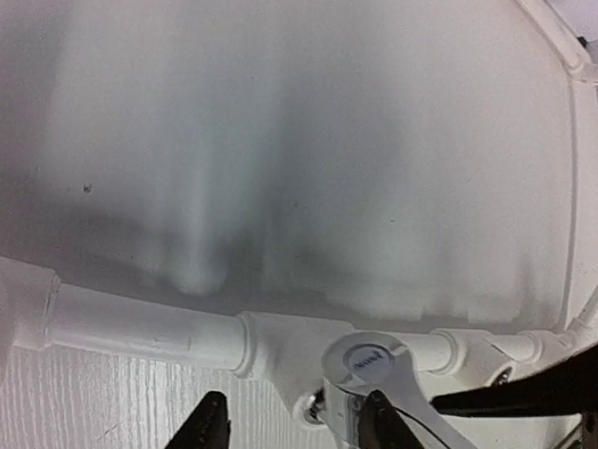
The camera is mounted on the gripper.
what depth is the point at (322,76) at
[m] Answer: 0.222
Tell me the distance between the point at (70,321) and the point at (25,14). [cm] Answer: 14.4
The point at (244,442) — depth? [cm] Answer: 19.3
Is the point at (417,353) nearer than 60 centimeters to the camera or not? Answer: yes
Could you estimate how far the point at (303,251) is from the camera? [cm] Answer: 21.4
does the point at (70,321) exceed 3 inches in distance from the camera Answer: yes
